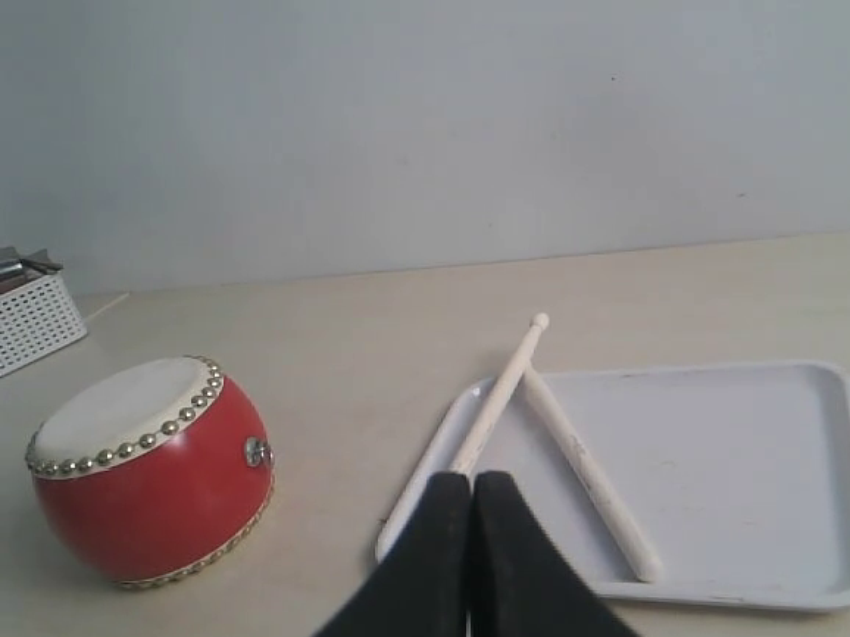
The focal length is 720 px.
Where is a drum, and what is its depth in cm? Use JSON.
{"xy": [144, 468], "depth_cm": 41.4}
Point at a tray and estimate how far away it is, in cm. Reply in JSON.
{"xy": [765, 471], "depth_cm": 40.2}
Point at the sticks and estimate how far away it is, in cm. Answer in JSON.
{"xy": [587, 465], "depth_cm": 43.7}
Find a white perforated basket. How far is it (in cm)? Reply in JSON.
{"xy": [33, 315], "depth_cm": 95.7}
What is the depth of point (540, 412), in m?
0.509
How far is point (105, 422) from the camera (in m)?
0.436
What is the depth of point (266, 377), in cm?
69.8
